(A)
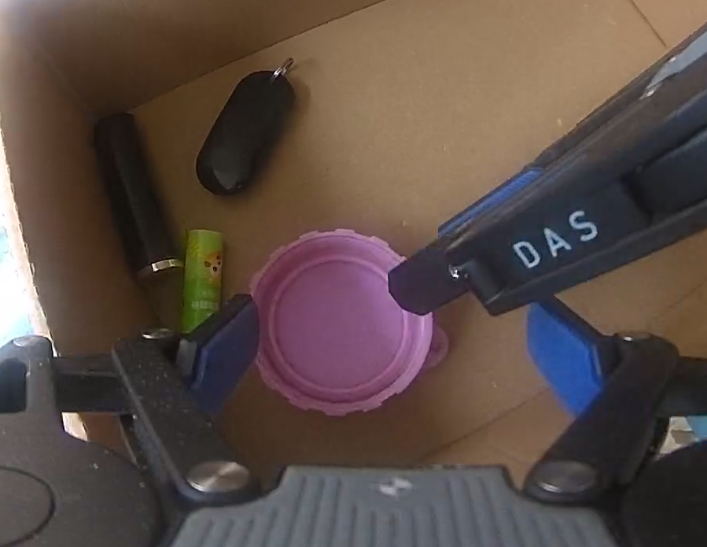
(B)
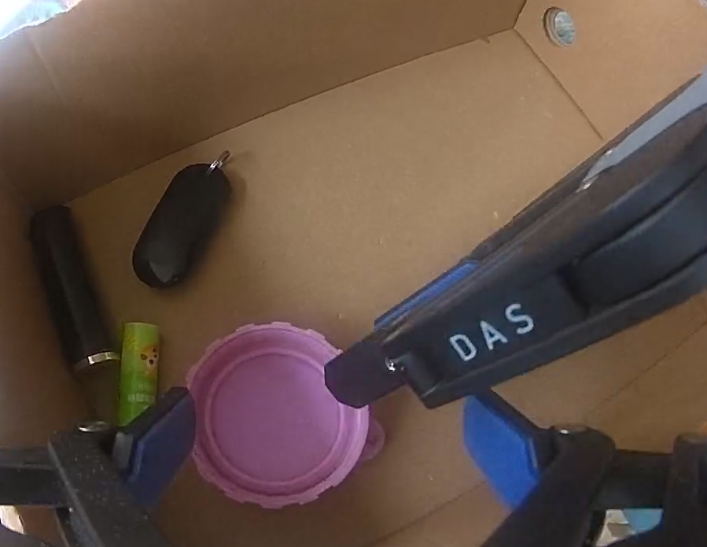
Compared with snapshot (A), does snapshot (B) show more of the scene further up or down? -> up
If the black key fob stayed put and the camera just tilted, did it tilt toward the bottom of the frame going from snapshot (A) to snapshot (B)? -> no
